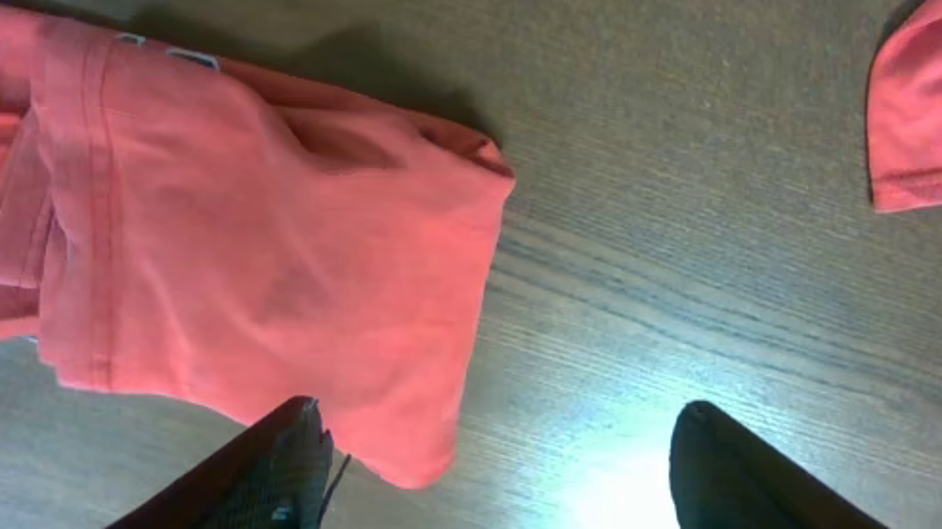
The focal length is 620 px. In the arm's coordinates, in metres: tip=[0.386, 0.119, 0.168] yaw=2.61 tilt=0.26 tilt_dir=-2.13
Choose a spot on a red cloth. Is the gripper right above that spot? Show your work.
Red cloth: pixel (220, 224)
Spot straight below the gripper: (496, 228)
Gap right in the picture: about -0.109 m
Gap up in the picture: about 0.001 m
Picture right, in the arm's axes = (cos(yaw), sin(yaw)) = (cos(2.61), sin(2.61)) = (-0.862, 0.507)
Picture up, in the arm's axes = (-sin(yaw), cos(yaw)) = (-0.507, -0.862)
Move = gap right * picture right + gap up * picture up = -0.109 * (-0.862, 0.507) + 0.001 * (-0.507, -0.862) = (0.093, -0.056) m
New position = tip + move = (0.386, 0.119) + (0.093, -0.056) = (0.479, 0.063) m
Distance to move = sqrt(0.093^2 + (-0.056)^2) = 0.109 m
Lined up (within 0.02 m)? 0.109 >= 0.02, so no
